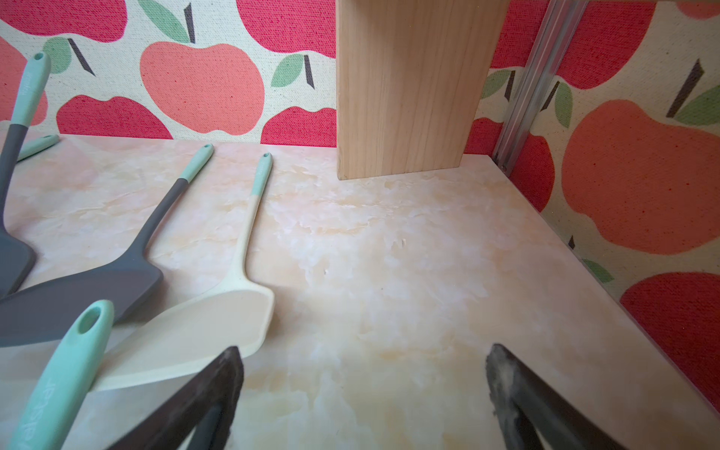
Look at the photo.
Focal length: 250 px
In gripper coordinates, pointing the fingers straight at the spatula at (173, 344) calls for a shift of 107 mm to the left and 36 mm down.
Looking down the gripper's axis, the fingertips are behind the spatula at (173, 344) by 34 mm.
